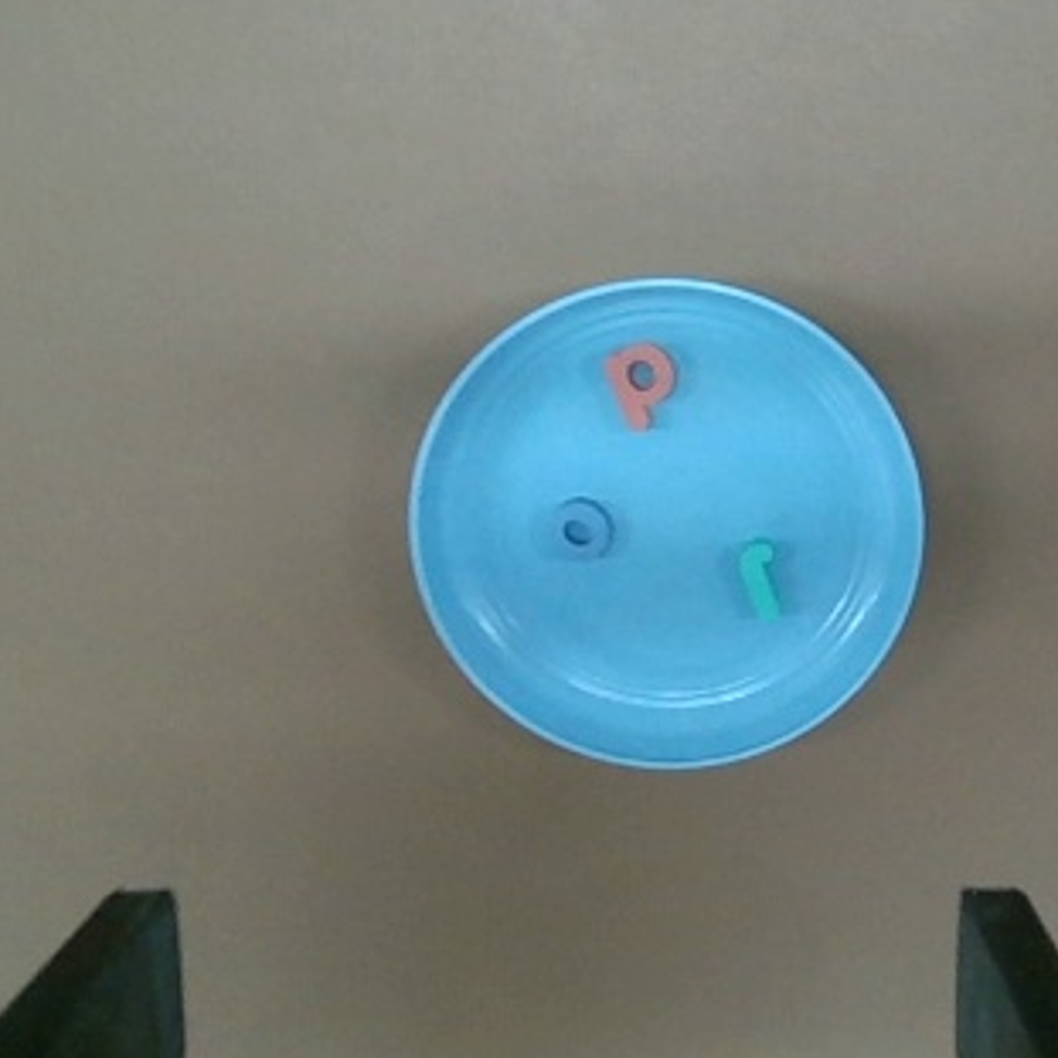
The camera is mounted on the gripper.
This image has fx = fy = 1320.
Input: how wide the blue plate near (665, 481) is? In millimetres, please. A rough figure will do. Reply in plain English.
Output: I'd put it at 196 mm.
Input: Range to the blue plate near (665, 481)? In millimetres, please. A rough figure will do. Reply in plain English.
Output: 522 mm.
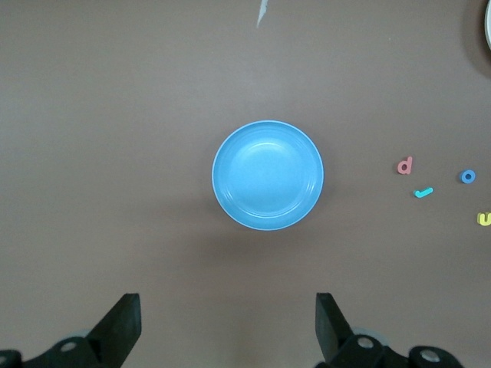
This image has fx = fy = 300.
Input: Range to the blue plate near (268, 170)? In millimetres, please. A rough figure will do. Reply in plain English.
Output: 544 mm.
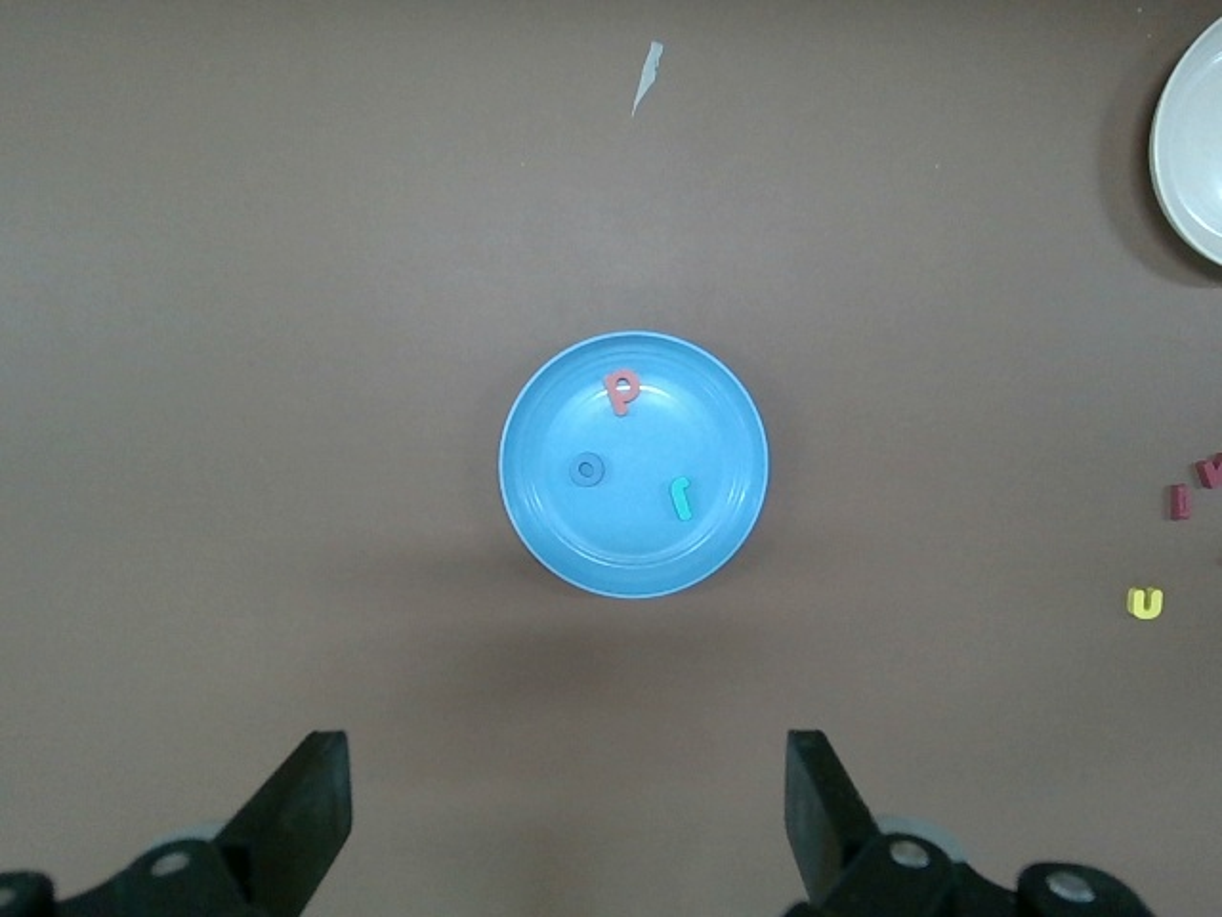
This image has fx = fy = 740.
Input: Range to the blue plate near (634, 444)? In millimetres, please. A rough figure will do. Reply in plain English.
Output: 560 mm.
